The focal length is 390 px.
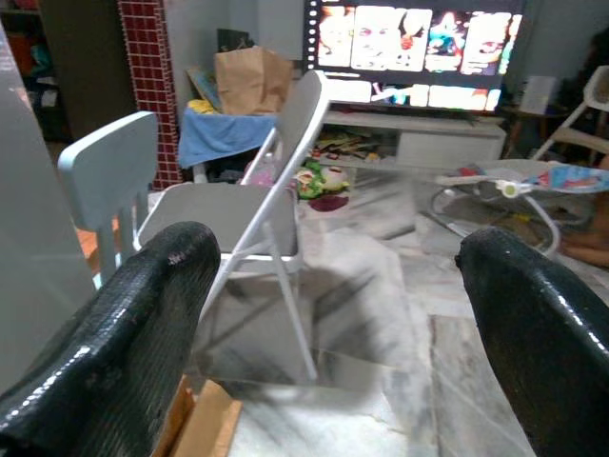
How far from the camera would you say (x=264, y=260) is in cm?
80.2

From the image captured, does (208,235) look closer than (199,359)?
Yes

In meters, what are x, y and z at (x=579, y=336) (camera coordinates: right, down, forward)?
(0.044, 0.018, 0.061)

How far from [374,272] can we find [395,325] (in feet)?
0.806

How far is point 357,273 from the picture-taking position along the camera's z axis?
1.357 m

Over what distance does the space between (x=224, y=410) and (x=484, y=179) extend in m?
1.217

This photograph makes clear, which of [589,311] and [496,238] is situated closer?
[589,311]

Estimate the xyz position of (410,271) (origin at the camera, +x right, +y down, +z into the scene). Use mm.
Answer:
(379, 168, 1375)

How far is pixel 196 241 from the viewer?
8.8 cm

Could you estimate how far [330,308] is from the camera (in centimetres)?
120.4

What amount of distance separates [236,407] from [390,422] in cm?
36.7

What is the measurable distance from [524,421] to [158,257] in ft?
0.260

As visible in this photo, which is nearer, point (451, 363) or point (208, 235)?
point (208, 235)

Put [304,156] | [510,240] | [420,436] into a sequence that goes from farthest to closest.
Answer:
[420,436], [304,156], [510,240]

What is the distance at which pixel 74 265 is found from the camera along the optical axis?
590mm

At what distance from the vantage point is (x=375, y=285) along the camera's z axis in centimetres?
130.8

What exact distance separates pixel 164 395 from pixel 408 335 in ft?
3.762

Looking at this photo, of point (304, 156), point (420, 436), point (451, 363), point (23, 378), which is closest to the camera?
point (23, 378)

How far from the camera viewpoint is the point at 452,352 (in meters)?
1.086

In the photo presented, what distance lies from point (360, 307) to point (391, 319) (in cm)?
10.2

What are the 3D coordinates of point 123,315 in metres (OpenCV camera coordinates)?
(-0.029, 0.014, 0.061)

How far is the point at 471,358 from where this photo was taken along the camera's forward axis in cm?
107.3

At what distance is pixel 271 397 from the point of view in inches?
36.85
